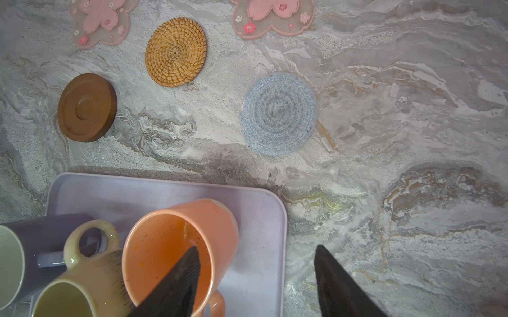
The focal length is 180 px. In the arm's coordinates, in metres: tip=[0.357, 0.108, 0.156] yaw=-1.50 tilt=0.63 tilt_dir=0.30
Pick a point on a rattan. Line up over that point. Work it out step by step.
Rattan: pixel (175, 54)
Where the gripper would land: (273, 214)
Error right in the picture: about -0.151 m
Error up in the picture: about 0.225 m
Picture right, in the arm's axes = (cos(yaw), sin(yaw)) = (cos(-1.50), sin(-1.50)) = (0.071, -0.997)
Picture up, in the arm's axes = (-sin(yaw), cos(yaw)) = (0.997, 0.071)
Move = error right * picture right + error up * picture up = -0.151 * (0.071, -0.997) + 0.225 * (0.997, 0.071) = (0.214, 0.167) m
Goal = tip + move = (0.357, 0.108) + (0.214, 0.167) = (0.571, 0.275) m
Distance to move = sqrt(0.214^2 + 0.167^2) = 0.271 m
Lined up already (within 0.02 m)? 0.271 >= 0.02, so no
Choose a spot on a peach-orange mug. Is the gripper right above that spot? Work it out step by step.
Peach-orange mug: pixel (198, 222)
Where the gripper would land: (273, 214)
Error right in the picture: about -0.060 m
Error up in the picture: about 0.004 m
Picture right, in the arm's axes = (cos(yaw), sin(yaw)) = (cos(-1.50), sin(-1.50)) = (0.071, -0.997)
Picture up, in the arm's axes = (-sin(yaw), cos(yaw)) = (0.997, 0.071)
Move = error right * picture right + error up * picture up = -0.060 * (0.071, -0.997) + 0.004 * (0.997, 0.071) = (0.000, 0.060) m
Goal = tip + move = (0.357, 0.108) + (0.000, 0.060) = (0.357, 0.168) m
Distance to move = sqrt(0.000^2 + 0.060^2) = 0.060 m
Lined up (within 0.02 m)? 0.060 >= 0.02, so no
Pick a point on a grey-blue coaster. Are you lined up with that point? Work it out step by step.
Grey-blue coaster: pixel (279, 112)
Where the gripper would land: (273, 214)
Error right in the picture: about 0.010 m
Error up in the picture: about 0.127 m
Picture right, in the arm's axes = (cos(yaw), sin(yaw)) = (cos(-1.50), sin(-1.50)) = (0.071, -0.997)
Picture up, in the arm's axes = (-sin(yaw), cos(yaw)) = (0.997, 0.071)
Move = error right * picture right + error up * picture up = 0.010 * (0.071, -0.997) + 0.127 * (0.997, 0.071) = (0.127, -0.001) m
Goal = tip + move = (0.357, 0.108) + (0.127, -0.001) = (0.484, 0.107) m
Distance to move = sqrt(0.127^2 + (-0.001)^2) = 0.127 m
Lined up (within 0.02 m)? 0.127 >= 0.02, so no
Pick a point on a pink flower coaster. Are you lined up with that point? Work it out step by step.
Pink flower coaster: pixel (258, 15)
Where the gripper would land: (273, 214)
Error right in the picture: about -0.019 m
Error up in the picture: about 0.268 m
Picture right, in the arm's axes = (cos(yaw), sin(yaw)) = (cos(-1.50), sin(-1.50)) = (0.071, -0.997)
Picture up, in the arm's axes = (-sin(yaw), cos(yaw)) = (0.997, 0.071)
Move = error right * picture right + error up * picture up = -0.019 * (0.071, -0.997) + 0.268 * (0.997, 0.071) = (0.266, 0.038) m
Goal = tip + move = (0.357, 0.108) + (0.266, 0.038) = (0.623, 0.146) m
Distance to move = sqrt(0.266^2 + 0.038^2) = 0.269 m
Lined up (within 0.02 m)? 0.269 >= 0.02, so no
